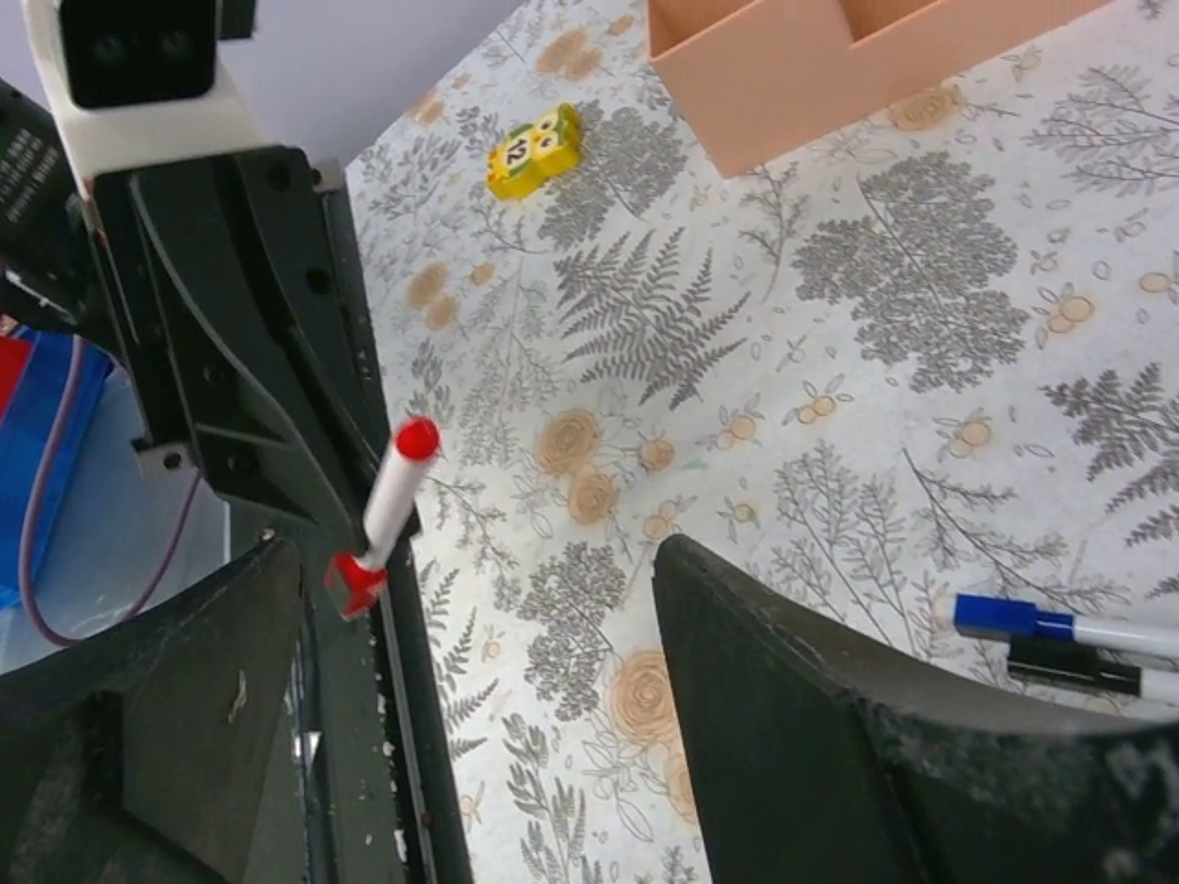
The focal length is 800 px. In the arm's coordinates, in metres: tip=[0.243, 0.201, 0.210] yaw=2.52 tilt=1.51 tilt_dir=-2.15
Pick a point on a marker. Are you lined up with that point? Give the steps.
Marker: pixel (417, 441)
Spot straight below the gripper: (833, 766)
Offset right in the image ≈ -0.009 m
Offset up in the image ≈ 0.024 m
Image right, in the arm's axes = (cos(yaw), sin(yaw)) = (cos(2.52), sin(2.52)) = (-0.813, 0.582)
Image up, in the arm's axes = (-sin(yaw), cos(yaw)) = (-0.582, -0.813)
Move = offset right × image right + offset up × image up = -0.009 × (-0.813, 0.582) + 0.024 × (-0.582, -0.813) = (-0.007, -0.025) m
Goal = tip + move = (0.243, 0.201) + (-0.007, -0.025) = (0.236, 0.176) m
Distance to move = √((-0.007)² + (-0.025)²) = 0.026 m
Lined up (within 0.02 m)? 0.026 ≥ 0.02, so no
